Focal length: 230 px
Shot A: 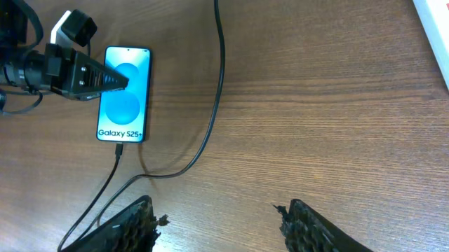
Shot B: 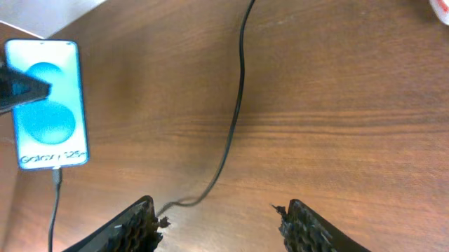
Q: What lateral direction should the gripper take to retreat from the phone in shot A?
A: right
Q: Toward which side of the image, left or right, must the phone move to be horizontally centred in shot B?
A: right
